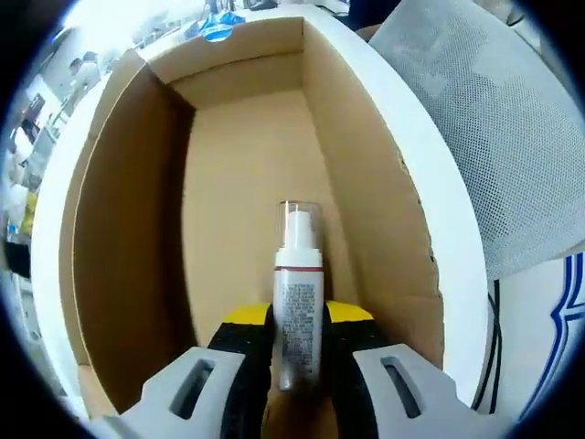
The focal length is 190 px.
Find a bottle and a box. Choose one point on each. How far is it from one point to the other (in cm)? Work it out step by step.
Bottle: at (299, 258), depth ≈ 10.5 cm
Box: at (218, 132), depth ≈ 16.7 cm
Gap in the image plane ≈ 13.5 cm
Depth gap = 16.7 - 10.5 = 6.2 cm
Distance = √(gap in the image plane² + depth gap²) = √(13.5² + 6.2²) = 14.9 cm
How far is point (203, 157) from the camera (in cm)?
15.9
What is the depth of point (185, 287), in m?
0.127
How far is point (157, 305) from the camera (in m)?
0.101
